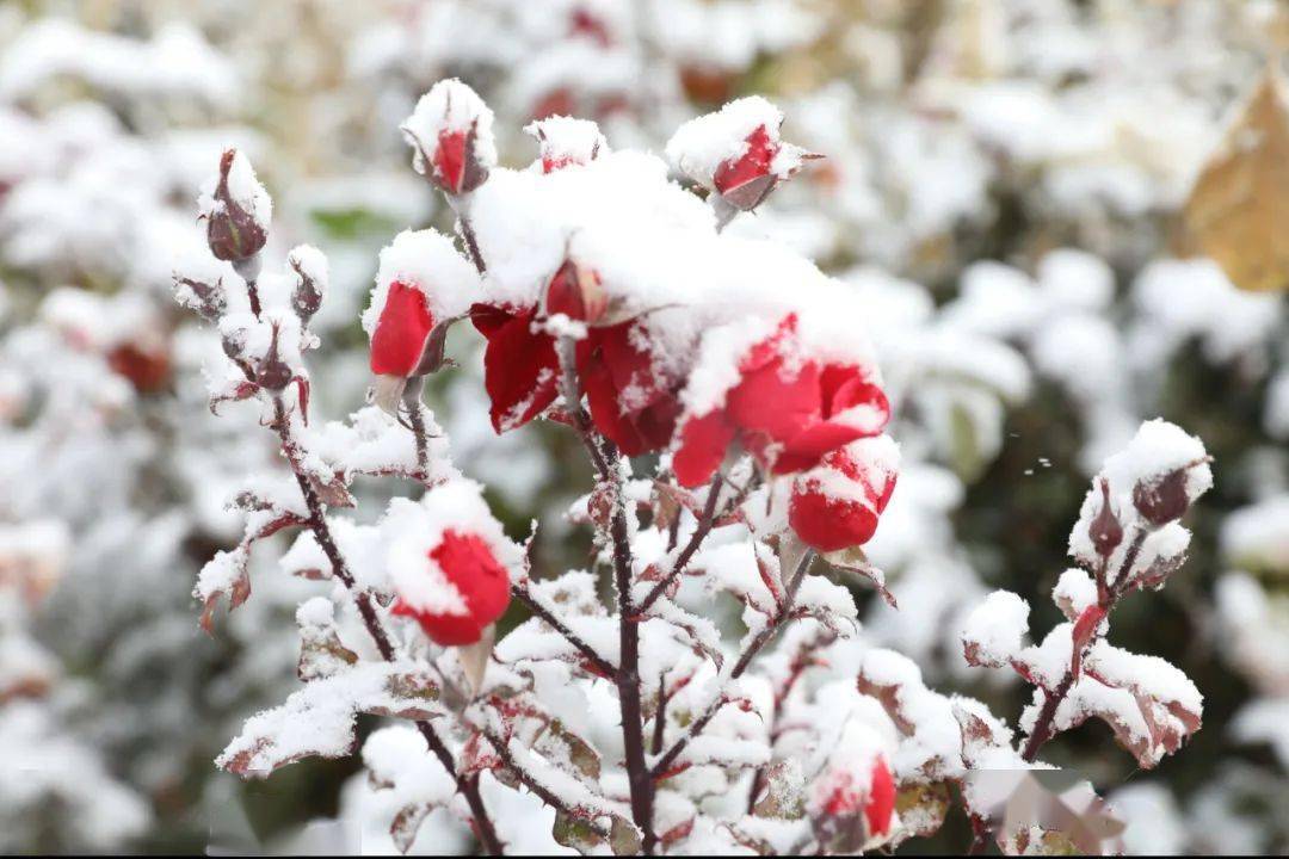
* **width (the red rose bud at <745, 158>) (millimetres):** 34
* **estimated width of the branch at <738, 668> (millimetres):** 4
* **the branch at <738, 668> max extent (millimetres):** 89
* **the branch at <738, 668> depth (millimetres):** 575
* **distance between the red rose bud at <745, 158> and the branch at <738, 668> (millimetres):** 169
